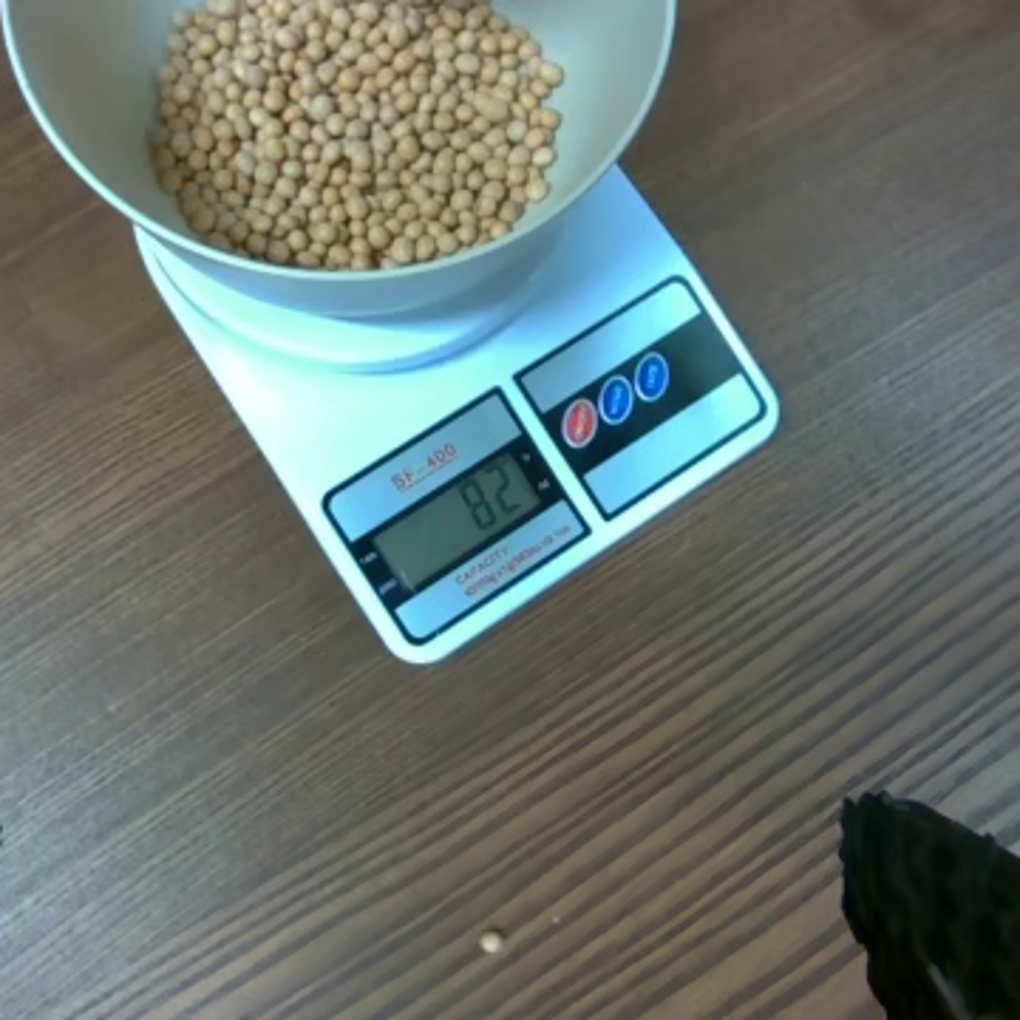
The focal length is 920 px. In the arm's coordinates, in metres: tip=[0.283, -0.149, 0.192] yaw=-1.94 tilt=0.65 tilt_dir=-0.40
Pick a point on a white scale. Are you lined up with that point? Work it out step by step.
White scale: at (480, 463)
Where the gripper would land if lowered vertically: (423, 739)
Error right in the image ≈ 0.017 m
Error up in the image ≈ 0.086 m
Image right, in the arm's axes = (cos(yaw), sin(yaw)) = (cos(-1.94), sin(-1.94)) = (-0.361, -0.933)
Image up, in the arm's axes = (-sin(yaw), cos(yaw)) = (0.933, -0.361)
Move = error right × image right + error up × image up = 0.017 × (-0.361, -0.933) + 0.086 × (0.933, -0.361) = (0.074, -0.047) m
Goal = tip + move = (0.283, -0.149) + (0.074, -0.047) = (0.357, -0.196) m
Length of the move = √(0.074² + (-0.047)²) = 0.088 m
Lined up (within 0.02 m)? 0.088 ≥ 0.02, so no
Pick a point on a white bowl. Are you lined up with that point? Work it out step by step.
White bowl: at (89, 43)
Where the gripper would land if lowered vertically: (423, 739)
Error right in the image ≈ -0.092 m
Error up in the image ≈ 0.185 m
Image right, in the arm's axes = (cos(yaw), sin(yaw)) = (cos(-1.94), sin(-1.94)) = (-0.361, -0.933)
Image up, in the arm's axes = (-sin(yaw), cos(yaw)) = (0.933, -0.361)
Move = error right × image right + error up × image up = -0.092 × (-0.361, -0.933) + 0.185 × (0.933, -0.361) = (0.206, 0.019) m
Goal = tip + move = (0.283, -0.149) + (0.206, 0.019) = (0.489, -0.130) m
Length of the move = √(0.206² + 0.019²) = 0.207 m
Lined up (within 0.02 m)? 0.207 ≥ 0.02, so no
